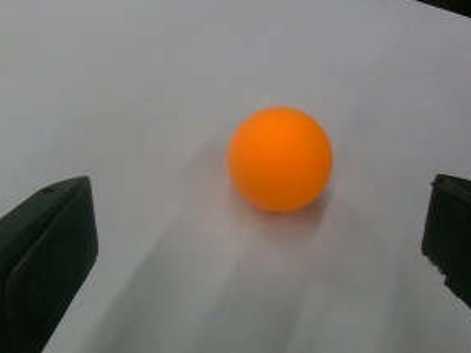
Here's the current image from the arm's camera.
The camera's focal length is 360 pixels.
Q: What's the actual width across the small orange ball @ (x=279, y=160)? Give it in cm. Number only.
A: 3.7
